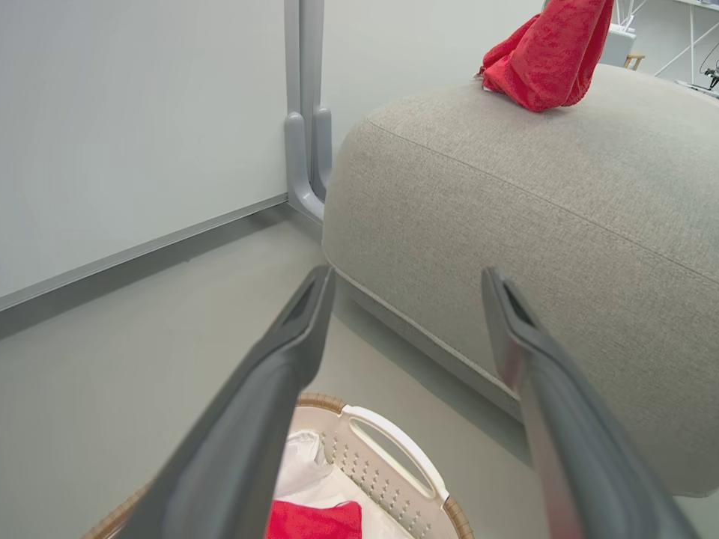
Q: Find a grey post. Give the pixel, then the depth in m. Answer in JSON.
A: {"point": [303, 112], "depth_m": 0.728}
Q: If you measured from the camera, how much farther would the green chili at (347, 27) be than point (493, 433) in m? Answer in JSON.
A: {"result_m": null}
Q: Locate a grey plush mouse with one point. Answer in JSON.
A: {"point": null}
